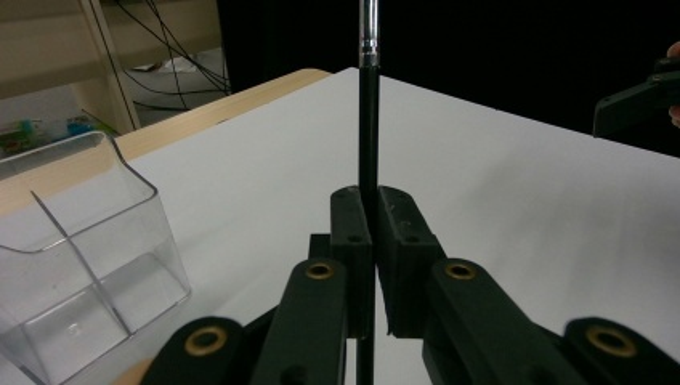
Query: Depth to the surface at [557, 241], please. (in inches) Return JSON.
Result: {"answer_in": 11.3}
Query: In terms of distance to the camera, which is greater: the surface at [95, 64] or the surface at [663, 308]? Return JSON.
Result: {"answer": "surface at [95, 64]"}
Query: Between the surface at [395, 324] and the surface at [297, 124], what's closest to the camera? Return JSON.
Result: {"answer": "surface at [395, 324]"}
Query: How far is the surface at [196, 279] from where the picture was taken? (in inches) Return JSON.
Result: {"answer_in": 9.4}
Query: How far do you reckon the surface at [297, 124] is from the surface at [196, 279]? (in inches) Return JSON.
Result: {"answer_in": 9.6}
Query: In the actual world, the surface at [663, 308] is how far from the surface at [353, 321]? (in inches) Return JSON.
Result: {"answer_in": 10.9}
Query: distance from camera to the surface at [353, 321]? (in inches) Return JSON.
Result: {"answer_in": 3.1}
